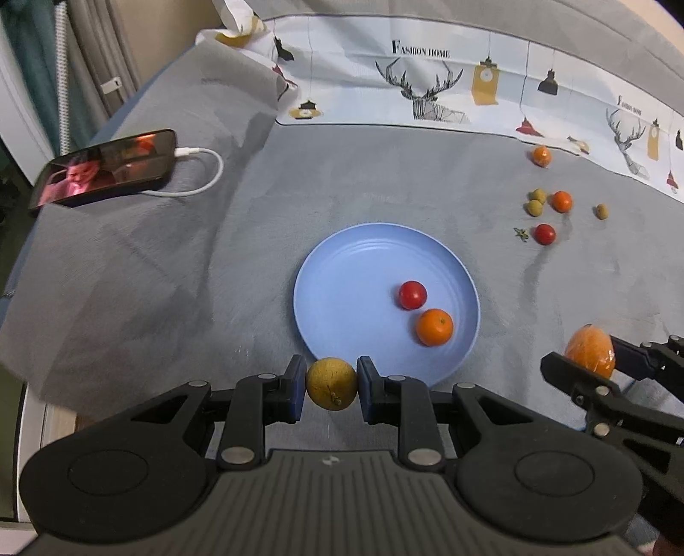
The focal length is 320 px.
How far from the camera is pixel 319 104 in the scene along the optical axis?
0.564m

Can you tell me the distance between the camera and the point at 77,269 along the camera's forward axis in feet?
0.555

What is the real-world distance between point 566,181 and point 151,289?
0.670m

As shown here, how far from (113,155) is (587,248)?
0.643m

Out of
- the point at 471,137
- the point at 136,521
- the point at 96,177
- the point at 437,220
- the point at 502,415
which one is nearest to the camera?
the point at 136,521

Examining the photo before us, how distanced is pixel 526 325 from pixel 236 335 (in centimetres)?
33.1

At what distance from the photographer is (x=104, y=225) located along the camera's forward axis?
0.611 feet

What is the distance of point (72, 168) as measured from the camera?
0.714 feet

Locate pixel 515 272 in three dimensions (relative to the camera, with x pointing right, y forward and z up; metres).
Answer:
(0.239, 0.370, 0.019)

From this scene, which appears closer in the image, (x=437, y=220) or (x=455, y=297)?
(x=455, y=297)

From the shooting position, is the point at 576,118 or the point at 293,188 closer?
the point at 293,188

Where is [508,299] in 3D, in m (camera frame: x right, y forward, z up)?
(0.214, 0.349, -0.016)

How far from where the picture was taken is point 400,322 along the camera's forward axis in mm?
333

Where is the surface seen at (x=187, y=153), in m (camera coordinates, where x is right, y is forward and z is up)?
(-0.135, 0.253, 0.122)

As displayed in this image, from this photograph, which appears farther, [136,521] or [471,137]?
[471,137]

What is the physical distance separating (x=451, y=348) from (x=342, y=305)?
0.411ft

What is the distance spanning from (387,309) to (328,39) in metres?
0.529

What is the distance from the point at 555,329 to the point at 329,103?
55.9 centimetres

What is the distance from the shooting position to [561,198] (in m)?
0.418

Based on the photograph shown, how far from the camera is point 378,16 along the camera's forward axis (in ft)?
1.454

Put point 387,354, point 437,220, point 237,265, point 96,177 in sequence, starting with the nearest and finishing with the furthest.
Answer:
1. point 96,177
2. point 387,354
3. point 237,265
4. point 437,220

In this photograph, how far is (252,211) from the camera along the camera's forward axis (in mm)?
397

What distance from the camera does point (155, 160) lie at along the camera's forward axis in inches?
9.30
